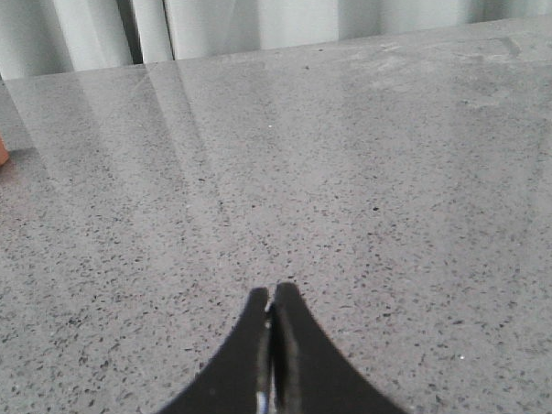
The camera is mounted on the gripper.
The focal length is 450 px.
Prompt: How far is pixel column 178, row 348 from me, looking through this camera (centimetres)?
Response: ~19.6 centimetres

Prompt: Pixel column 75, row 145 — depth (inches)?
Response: ~15.9 inches

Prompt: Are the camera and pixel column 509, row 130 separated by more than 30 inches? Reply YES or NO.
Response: NO

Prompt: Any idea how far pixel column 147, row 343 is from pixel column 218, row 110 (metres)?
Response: ~0.286 metres

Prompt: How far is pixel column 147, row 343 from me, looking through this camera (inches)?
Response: ~7.9 inches

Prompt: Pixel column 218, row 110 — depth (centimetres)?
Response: ~44.0 centimetres

